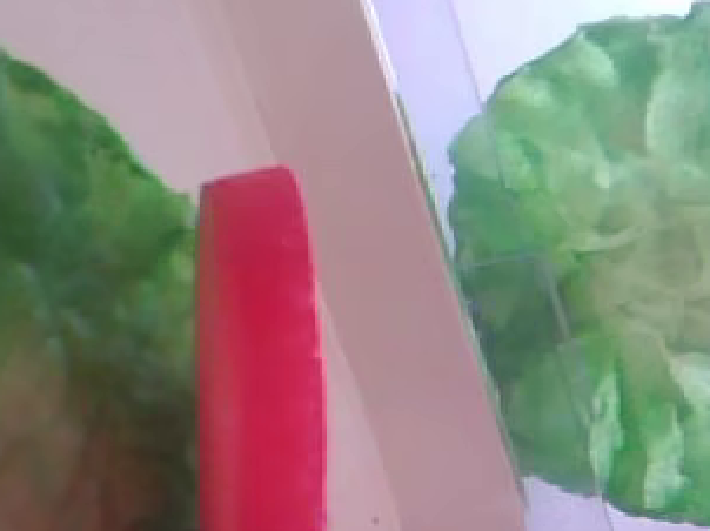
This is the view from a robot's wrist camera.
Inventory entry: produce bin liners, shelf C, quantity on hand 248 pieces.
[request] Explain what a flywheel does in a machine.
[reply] A flywheel stores rotational energy and helps keep a machine's speed steady.
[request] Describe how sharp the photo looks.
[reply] Soft and somewhat blurry
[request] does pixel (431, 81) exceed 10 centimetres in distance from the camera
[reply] Yes.
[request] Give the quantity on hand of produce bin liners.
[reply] 248 pieces
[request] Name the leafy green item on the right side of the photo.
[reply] Lettuce, possibly artificial
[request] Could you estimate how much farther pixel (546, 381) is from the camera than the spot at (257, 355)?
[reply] 17.4 centimetres.
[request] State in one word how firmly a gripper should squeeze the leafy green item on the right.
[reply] Gently
